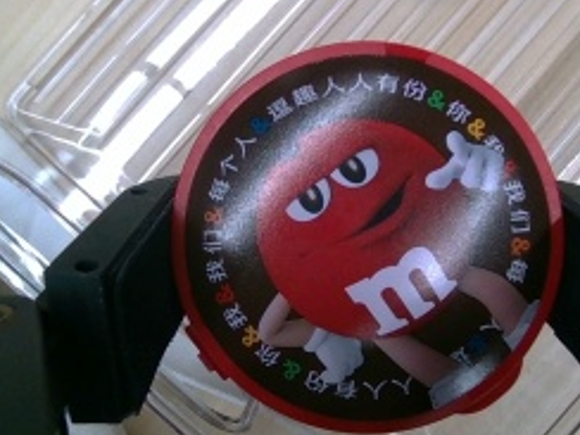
<question>Would the round red candy tin make it through a 10 cm-wide passage? (Y/N)</question>
<answer>Y.</answer>
<question>Give me the range from the camera to the round red candy tin. (in cm)</question>
<answer>7.2</answer>
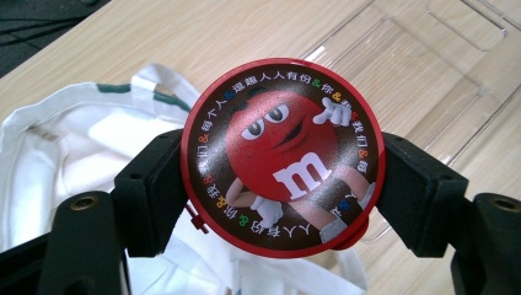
<question>Would the round candy tin make it through a 3 cm-wide passage? (Y/N)</question>
<answer>N.</answer>
<question>Give me the range from the camera to the round candy tin. (in cm)</question>
<answer>7.3</answer>
